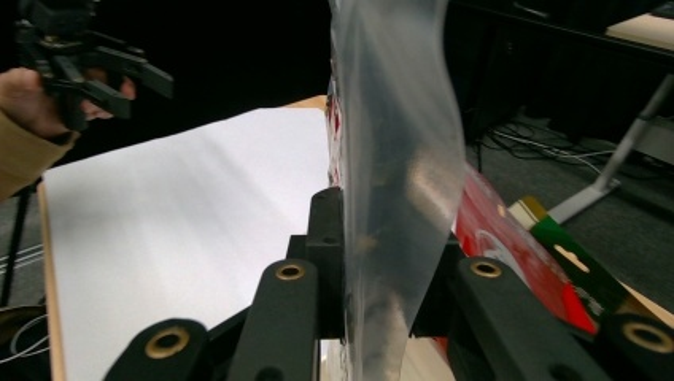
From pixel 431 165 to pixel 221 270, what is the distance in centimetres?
40.7

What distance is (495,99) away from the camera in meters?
1.769

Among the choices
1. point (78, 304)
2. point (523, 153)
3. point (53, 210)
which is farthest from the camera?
point (523, 153)

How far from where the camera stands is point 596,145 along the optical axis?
1840 millimetres

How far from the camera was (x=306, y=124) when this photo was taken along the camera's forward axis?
0.697 meters

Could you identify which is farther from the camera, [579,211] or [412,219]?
[579,211]

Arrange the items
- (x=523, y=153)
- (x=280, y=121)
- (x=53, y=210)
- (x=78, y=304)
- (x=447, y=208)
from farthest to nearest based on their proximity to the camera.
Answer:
(x=523, y=153), (x=280, y=121), (x=53, y=210), (x=78, y=304), (x=447, y=208)

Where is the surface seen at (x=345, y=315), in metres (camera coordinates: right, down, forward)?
(0.002, 0.030, 0.082)

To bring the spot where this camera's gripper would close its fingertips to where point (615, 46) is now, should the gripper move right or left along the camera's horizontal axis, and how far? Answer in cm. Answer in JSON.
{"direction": "right", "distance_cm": 82.2}

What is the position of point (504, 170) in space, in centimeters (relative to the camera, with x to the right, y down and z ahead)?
(82.8, -9.8, 169.6)

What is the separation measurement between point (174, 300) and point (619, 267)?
151.1 centimetres

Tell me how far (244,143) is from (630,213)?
1.662 metres

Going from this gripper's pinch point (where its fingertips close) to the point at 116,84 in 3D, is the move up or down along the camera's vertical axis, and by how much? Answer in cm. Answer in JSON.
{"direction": "up", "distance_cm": 12.9}

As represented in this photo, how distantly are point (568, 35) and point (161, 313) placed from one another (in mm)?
1310

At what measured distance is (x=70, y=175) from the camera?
1.851 feet

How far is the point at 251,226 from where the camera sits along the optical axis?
1.580 feet

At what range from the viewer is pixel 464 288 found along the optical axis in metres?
0.070

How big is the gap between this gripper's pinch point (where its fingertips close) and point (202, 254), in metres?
0.384

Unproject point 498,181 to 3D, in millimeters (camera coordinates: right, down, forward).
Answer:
(767, -41, 1633)

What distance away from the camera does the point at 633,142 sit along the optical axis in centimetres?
137.3

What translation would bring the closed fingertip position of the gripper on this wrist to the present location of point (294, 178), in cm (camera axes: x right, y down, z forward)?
(-7.6, -2.6, 45.1)

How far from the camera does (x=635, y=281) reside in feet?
3.991

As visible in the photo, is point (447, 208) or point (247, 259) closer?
point (447, 208)

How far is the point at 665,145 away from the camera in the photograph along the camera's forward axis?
1.327 metres

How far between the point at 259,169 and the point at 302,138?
11.6 cm

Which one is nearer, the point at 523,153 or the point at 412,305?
the point at 412,305

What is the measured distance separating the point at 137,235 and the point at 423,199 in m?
0.497
